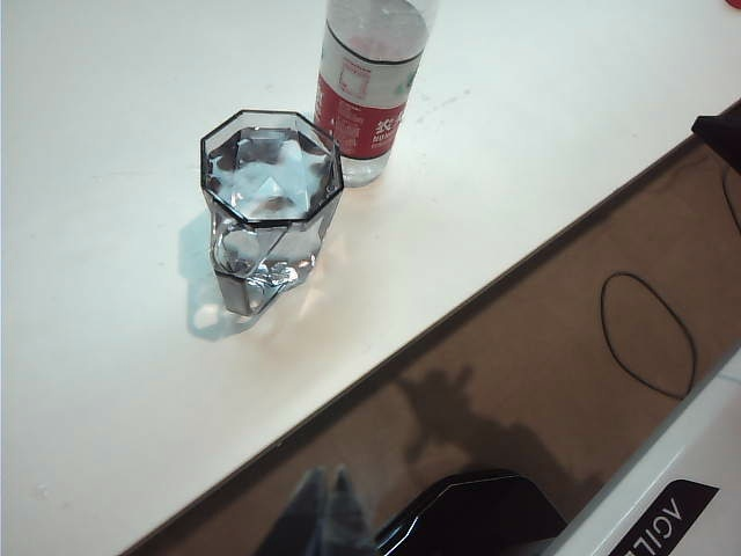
Q: lateral offset of the bottle near (x=374, y=37) from the end effector's fingertips.

Roughly 3mm to the right for the bottle near (x=374, y=37).

Depth of the bottle near (x=374, y=37) from the viewer?

I'd estimate 305mm.

For alignment with the bottle near (x=374, y=37), how much vertical motion in the tool frame does the gripper need?

Should be 54mm up.

